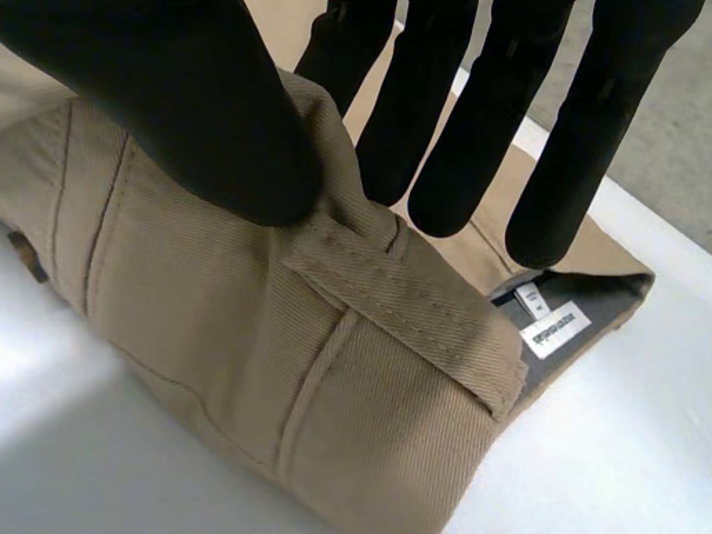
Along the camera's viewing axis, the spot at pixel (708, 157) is 55.7 centimeters out.
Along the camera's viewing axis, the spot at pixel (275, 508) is 14.9 centimeters out.
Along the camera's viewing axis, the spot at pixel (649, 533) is 21.1 centimeters out.
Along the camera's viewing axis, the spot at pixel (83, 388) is 14.8 centimeters out.
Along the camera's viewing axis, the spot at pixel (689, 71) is 53.9 centimeters out.
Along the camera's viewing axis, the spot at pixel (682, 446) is 26.7 centimeters out.
